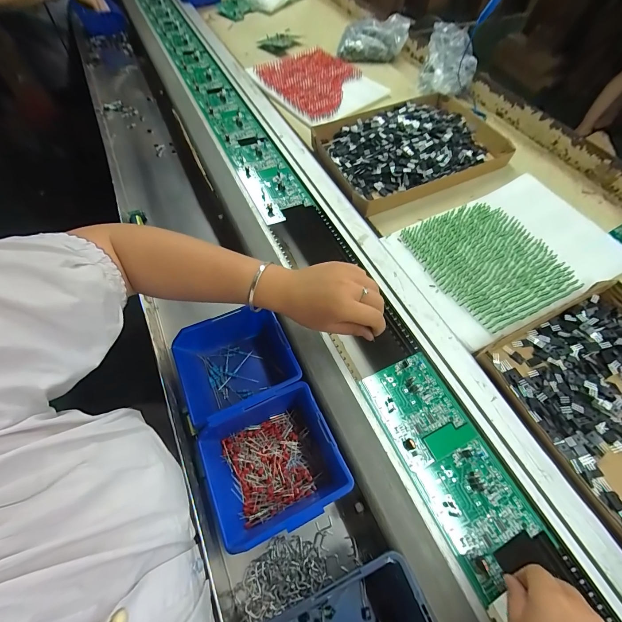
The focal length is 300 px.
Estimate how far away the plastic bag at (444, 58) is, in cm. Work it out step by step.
Edges: (447, 22), (447, 95)
Actual size ≈ 14.9 cm
Size in the image = 95 - 22 = 73 px
Depth = focal length · actual size / size in the image = 300 · 14.9 / 73 = 61.2 cm
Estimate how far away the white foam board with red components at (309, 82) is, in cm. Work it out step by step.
Edges: (246, 69), (389, 93)
Actual size ≈ 33.9 cm
Size in the image = √((389 - 246)² + (93 - 69)²) = 145 px
Depth = focal length · actual size / size in the image = 300 · 33.9 / 145 = 70.1 cm
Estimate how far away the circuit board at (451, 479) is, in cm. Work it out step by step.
Edges: (377, 372), (503, 590)
Actual size ≈ 27.0 cm
Size in the image = √((503 - 377)² + (590 - 372)²) = 252 px
Depth = focal length · actual size / size in the image = 300 · 27.0 / 252 = 32.1 cm
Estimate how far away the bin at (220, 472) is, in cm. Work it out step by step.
Edges: (209, 498), (334, 437)
Actual size ≈ 14.9 cm
Size in the image = √((334 - 209)² + (498 - 437)²) = 139 px
Depth = focal length · actual size / size in the image = 300 · 14.9 / 139 = 32.2 cm
